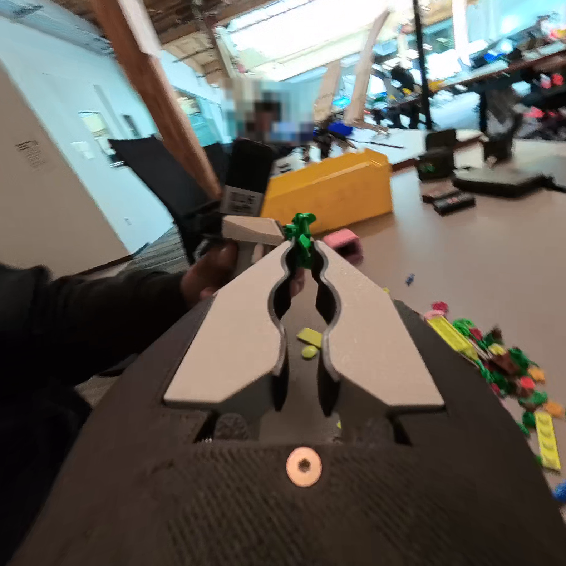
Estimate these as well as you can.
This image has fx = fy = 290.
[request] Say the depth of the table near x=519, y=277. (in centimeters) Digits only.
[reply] 27.5
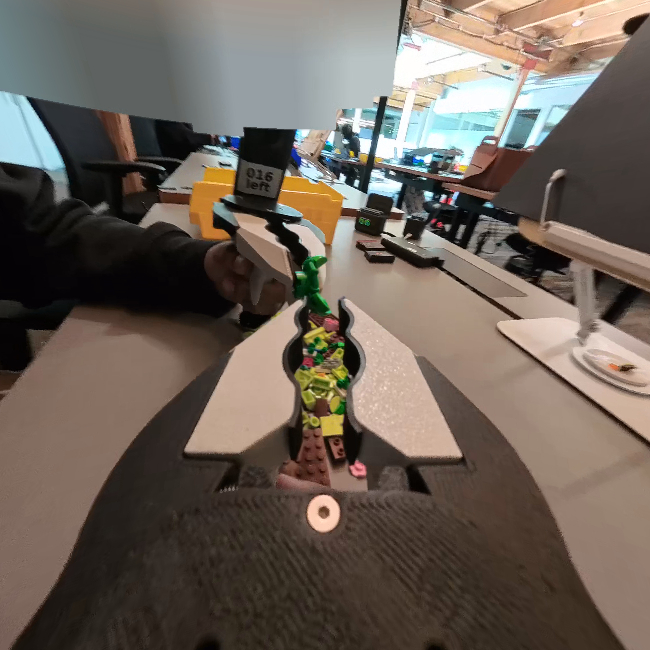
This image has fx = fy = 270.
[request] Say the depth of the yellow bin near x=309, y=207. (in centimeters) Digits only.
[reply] 53.6
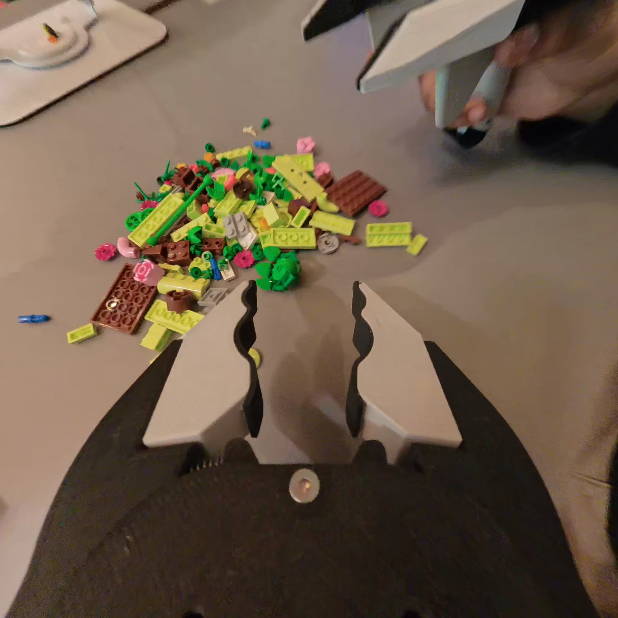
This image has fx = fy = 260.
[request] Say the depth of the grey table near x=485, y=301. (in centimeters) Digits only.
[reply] 18.1
